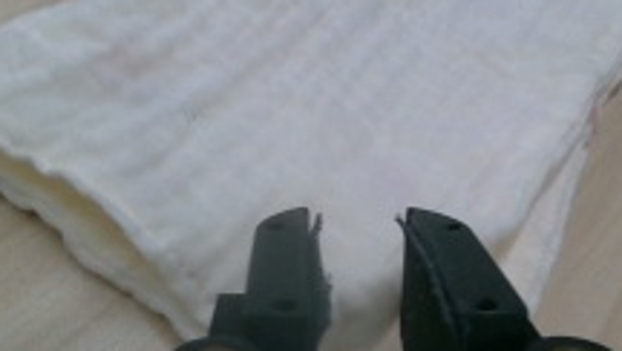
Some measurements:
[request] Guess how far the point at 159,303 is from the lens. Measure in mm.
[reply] 111 millimetres
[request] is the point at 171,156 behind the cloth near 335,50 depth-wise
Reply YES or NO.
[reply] NO
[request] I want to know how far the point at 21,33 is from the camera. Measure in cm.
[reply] 14.4 centimetres
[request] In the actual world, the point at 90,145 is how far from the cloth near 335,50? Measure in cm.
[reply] 8.3 centimetres
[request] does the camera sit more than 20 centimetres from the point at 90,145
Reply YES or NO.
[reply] NO
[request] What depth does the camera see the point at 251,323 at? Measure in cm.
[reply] 7.3 centimetres
